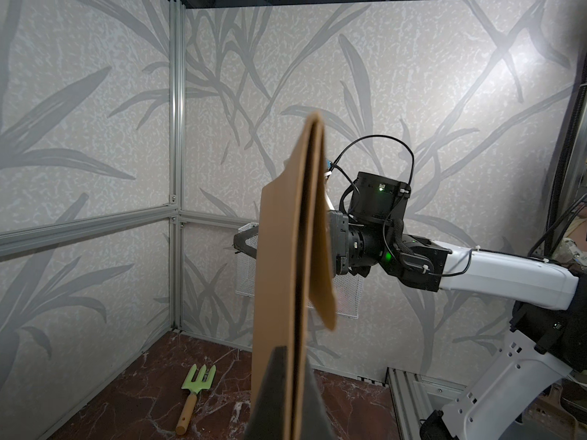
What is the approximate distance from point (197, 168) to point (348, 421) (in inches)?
30.65

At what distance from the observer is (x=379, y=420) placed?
23.60 inches

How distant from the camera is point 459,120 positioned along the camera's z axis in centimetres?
63.2

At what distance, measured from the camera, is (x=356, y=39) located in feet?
2.123

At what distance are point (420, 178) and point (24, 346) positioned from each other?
3.099ft

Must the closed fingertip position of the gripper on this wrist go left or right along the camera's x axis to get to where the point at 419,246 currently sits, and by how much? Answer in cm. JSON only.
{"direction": "right", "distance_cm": 17.2}

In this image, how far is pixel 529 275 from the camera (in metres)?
0.345

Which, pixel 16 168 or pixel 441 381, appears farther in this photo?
pixel 441 381

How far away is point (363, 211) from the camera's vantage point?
341 millimetres

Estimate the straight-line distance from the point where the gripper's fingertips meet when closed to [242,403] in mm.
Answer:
639

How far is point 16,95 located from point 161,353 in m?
0.655

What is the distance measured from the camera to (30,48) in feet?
1.365

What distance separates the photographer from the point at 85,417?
0.527 metres

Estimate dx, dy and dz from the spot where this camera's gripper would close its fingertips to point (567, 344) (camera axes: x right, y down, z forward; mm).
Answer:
(375, 109, 247)

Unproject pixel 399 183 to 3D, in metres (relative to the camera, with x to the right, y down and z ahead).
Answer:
(0.142, -0.045, 0.333)

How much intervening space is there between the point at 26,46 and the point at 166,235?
0.515 m

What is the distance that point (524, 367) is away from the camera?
0.377 meters

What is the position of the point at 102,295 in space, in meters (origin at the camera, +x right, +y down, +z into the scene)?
(-0.483, 0.178, 0.615)

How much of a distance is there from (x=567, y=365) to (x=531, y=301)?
100mm

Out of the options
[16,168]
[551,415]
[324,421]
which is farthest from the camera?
[551,415]

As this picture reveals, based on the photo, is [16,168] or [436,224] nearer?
[16,168]

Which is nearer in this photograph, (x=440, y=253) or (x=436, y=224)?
(x=440, y=253)

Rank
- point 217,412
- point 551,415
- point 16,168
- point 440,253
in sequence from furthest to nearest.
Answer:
point 551,415 → point 217,412 → point 16,168 → point 440,253

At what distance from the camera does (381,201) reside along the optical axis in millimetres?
333

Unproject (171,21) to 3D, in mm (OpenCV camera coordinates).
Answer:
(-357, -544, 709)

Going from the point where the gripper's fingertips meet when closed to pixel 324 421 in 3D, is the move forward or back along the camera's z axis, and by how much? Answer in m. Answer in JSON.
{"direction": "back", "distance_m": 0.033}

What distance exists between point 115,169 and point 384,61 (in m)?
0.732
